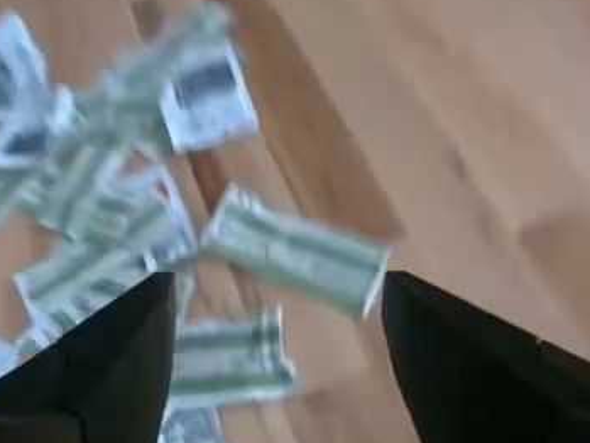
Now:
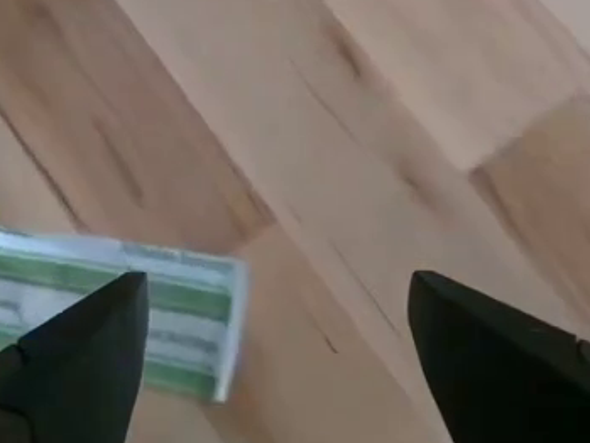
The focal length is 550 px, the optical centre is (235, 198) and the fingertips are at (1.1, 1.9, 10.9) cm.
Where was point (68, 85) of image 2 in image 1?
[312, 152]
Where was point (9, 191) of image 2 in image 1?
[272, 195]
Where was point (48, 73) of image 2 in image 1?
[301, 146]
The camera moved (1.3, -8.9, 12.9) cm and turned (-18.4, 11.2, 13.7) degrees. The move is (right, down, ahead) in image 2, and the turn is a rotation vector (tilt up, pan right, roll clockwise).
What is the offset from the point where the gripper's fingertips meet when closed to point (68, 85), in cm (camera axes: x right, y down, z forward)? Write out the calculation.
In image 1: (312, 152)
Lens distortion: small
Corrected for the turn = (312, 152) rotated by (18.4, -11.2, -13.7) degrees = (169, -41)
Disparity in y = -41 - 85 = -126 px
Pixels from centre = -41 - 198 = -239 px
Depth = (focal length × move down - pixels from centre × move ahead) / disparity = (550 × (-8.9) - (-239) × 12.9) / (-126) = (-4895 - (-3083.1)) / (-126) = -1811.9 / (-126) = 14.4 cm
Right of the camera = (x - centre x) × depth / focal length = (68 - 235) × 14.4 / 550 = -4.4 cm
Down from the camera = (y - centre y) × depth / focal length = (85 - 198) × 14.4 / 550 = -3.0 cm
Offset = (right, down, depth) - fingertips = (-4.4, -3.0, 14.4) - (1.1, 1.9, 10.9) = (-5.5, -4.9, 3.5) cm
If I closed now, would that point be between the fingertips? no
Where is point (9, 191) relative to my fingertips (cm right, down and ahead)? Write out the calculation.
In image 1: (272, 195)
Lens distortion: small
Corrected for the turn = (272, 195) rotated by (18.4, -11.2, -13.7) degrees = (139, 16)
Disparity in y = 16 - 191 = -175 px
Pixels from centre = 16 - 198 = -182 px
Depth = (focal length × move down - pixels from centre × move ahead) / disparity = (550 × (-8.9) - (-182) × 12.9) / (-175) = (-4895 - (-2347.8)) / (-175) = -2547.2 / (-175) = 14.6 cm
Right of the camera = (x - centre x) × depth / focal length = (9 - 235) × 14.6 / 550 = -6.0 cm
Down from the camera = (y - centre y) × depth / focal length = (191 - 198) × 14.6 / 550 = -0.2 cm
Offset = (right, down, depth) - fingertips = (-6.0, -0.2, 14.6) - (1.1, 1.9, 10.9) = (-7.1, -2.1, 3.7) cm
If I closed now, would that point be between the fingertips? no
